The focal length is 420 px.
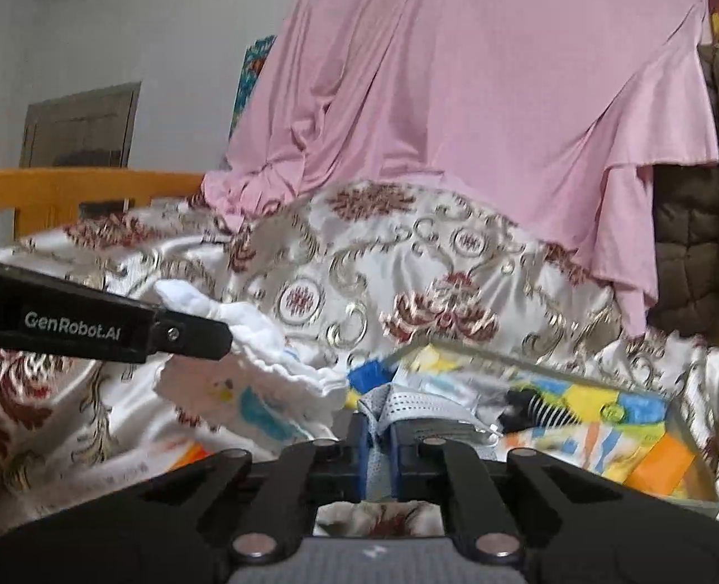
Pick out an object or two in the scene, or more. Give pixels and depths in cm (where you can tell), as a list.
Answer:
- orange wooden rail (60,193): 49.6 cm
- shallow grey metal tray (698,506)
- grey ribbed knit sock (411,405): 13.0 cm

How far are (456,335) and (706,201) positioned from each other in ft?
1.85

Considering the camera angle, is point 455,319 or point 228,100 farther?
point 228,100

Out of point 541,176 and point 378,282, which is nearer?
point 378,282

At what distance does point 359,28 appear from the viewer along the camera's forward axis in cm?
102.2

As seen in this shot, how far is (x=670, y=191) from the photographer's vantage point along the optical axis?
62.1cm

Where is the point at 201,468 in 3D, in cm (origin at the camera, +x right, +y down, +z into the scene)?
(-3.4, 3.7, 7.8)

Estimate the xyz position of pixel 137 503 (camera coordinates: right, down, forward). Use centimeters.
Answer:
(-4.0, 3.6, 5.9)

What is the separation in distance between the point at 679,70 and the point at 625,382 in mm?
675

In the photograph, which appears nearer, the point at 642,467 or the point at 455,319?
the point at 642,467

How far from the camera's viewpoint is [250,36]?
3.790 ft

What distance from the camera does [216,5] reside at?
3.788ft

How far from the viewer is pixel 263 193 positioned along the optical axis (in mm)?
878

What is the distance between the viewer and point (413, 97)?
994 millimetres

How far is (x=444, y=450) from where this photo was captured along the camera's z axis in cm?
9.0

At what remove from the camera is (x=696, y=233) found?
1.920 ft

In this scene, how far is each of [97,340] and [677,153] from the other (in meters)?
0.87

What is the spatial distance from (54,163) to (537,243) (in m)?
1.91
